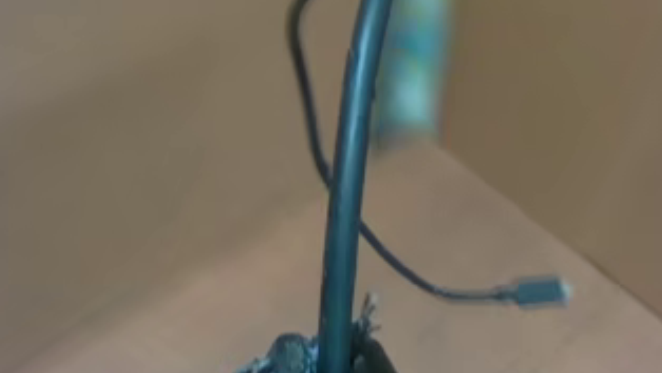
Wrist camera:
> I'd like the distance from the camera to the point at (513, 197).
68.1 cm
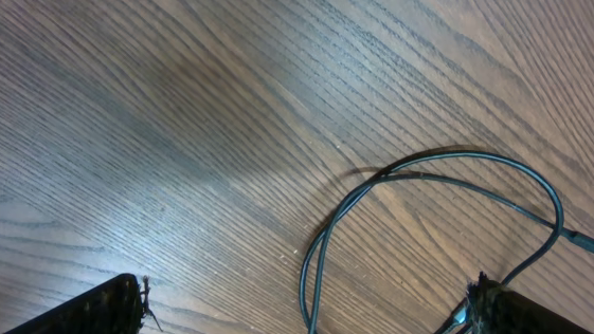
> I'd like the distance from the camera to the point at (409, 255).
27.9 cm
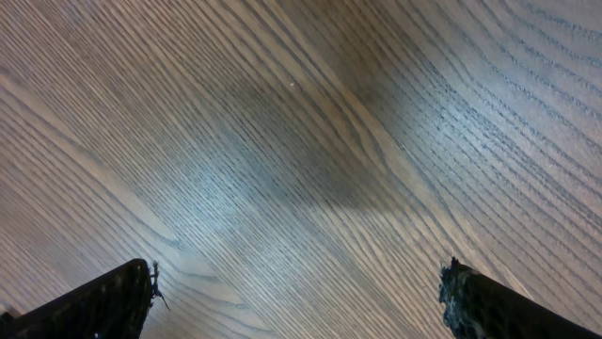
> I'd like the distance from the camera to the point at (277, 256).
21.6 cm
